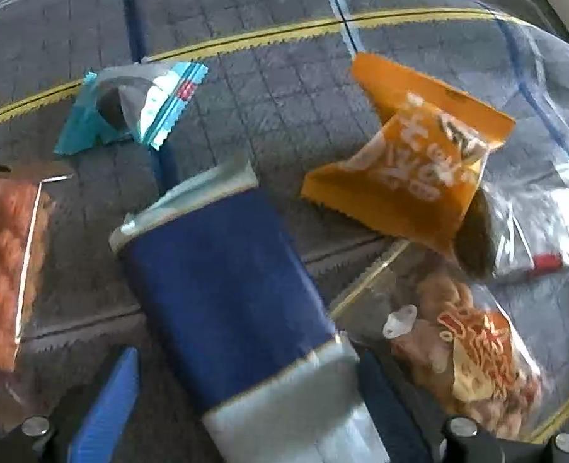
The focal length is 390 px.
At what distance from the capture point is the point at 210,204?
127 millimetres

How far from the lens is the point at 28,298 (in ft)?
0.364

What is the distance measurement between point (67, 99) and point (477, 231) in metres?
0.181

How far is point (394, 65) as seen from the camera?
125 mm

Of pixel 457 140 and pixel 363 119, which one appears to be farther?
pixel 363 119

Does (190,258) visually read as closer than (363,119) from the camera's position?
Yes

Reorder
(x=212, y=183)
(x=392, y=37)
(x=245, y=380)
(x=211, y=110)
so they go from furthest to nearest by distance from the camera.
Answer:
(x=392, y=37) → (x=211, y=110) → (x=212, y=183) → (x=245, y=380)

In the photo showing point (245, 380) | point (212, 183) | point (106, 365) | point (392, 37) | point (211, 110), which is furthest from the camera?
point (392, 37)

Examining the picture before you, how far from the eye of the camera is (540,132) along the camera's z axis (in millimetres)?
180

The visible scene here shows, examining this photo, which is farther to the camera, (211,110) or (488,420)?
(211,110)

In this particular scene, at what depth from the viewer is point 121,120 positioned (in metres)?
0.133

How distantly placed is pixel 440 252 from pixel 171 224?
9.4 centimetres

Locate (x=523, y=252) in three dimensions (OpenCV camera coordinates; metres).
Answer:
(0.091, 0.007, 0.126)

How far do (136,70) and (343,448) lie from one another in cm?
15.2

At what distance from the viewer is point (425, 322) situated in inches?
4.73

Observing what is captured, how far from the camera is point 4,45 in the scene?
158 mm

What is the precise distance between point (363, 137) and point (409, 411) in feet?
0.380

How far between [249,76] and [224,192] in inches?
2.62

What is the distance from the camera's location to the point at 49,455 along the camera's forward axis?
0.058 metres

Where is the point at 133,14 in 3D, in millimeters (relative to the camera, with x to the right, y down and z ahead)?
(-78, -117, 171)

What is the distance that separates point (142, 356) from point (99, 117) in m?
0.091

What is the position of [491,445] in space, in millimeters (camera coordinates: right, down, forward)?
(45, 44, 64)

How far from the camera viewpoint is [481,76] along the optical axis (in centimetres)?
18.7
